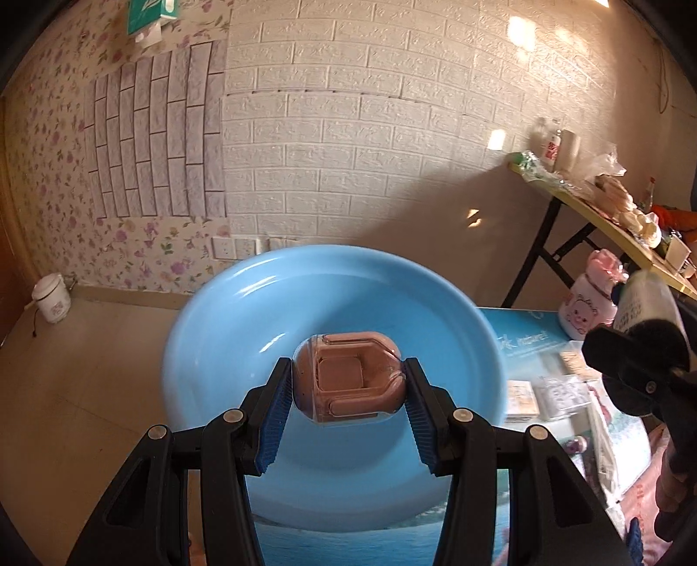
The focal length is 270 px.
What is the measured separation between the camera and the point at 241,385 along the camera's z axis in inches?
8.71

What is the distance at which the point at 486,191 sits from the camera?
74.7 centimetres

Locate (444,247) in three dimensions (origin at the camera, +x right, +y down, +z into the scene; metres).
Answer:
(0.336, -0.168, 0.886)

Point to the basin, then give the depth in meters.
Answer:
(244, 330), 0.243 meters

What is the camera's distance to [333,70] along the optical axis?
0.522 m

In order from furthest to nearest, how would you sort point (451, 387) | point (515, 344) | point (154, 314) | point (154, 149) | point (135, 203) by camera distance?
point (154, 314) > point (135, 203) > point (154, 149) > point (515, 344) > point (451, 387)

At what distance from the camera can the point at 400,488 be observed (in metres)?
0.111

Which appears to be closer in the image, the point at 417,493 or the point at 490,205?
the point at 417,493

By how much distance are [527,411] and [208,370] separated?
0.305 meters

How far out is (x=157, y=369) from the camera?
841 millimetres

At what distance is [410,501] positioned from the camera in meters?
0.100

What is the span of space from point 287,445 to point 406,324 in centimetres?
16.8

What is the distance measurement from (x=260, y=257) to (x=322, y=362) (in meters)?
0.177

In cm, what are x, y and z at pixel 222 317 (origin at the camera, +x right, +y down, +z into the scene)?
(-10.9, 1.9, 21.5)

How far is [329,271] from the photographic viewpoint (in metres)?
0.288

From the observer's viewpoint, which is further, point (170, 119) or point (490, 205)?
point (490, 205)

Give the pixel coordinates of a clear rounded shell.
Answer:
(348, 381)

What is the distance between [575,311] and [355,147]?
0.667 metres

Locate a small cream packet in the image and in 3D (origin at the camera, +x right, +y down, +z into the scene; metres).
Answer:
[520,399], at (0.185, 0.111, 0.229)

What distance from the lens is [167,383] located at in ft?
0.428
